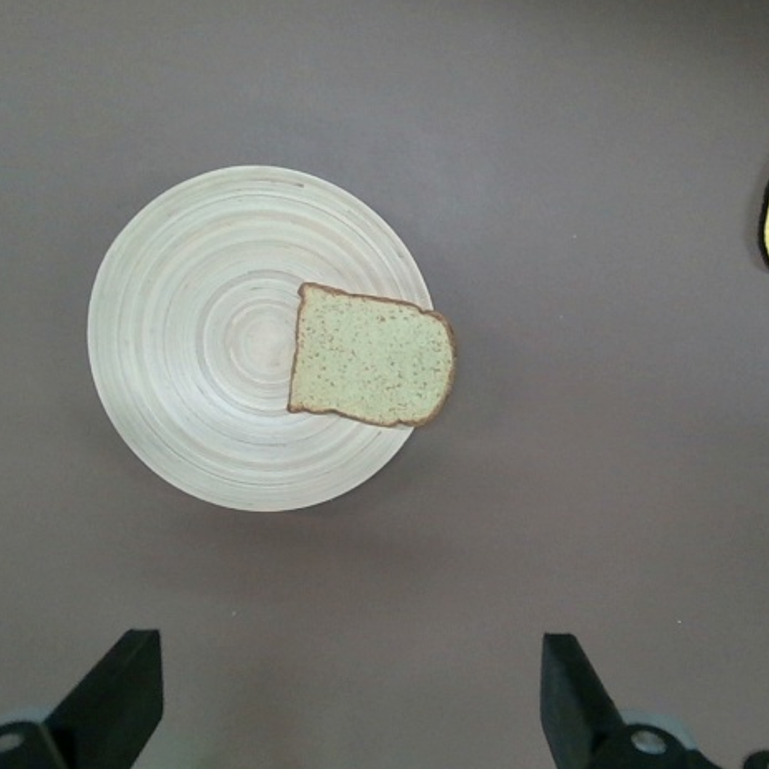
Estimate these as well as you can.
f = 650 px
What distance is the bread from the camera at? approx. 0.556 m
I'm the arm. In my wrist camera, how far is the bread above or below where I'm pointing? up: 0.066 m
